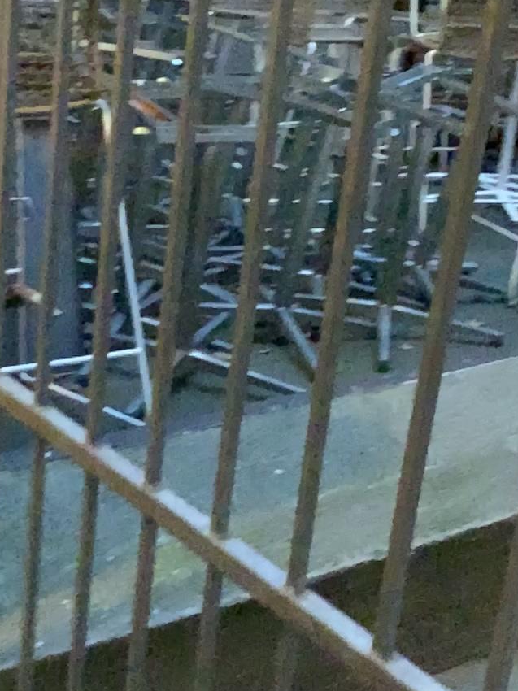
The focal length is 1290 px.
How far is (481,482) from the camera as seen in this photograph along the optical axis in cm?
299

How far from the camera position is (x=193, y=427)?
3.08 m

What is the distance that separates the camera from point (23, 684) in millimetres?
2188

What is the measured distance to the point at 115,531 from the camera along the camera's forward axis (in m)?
2.38

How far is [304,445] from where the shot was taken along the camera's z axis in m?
1.21

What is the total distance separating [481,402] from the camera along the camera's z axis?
3.43 m
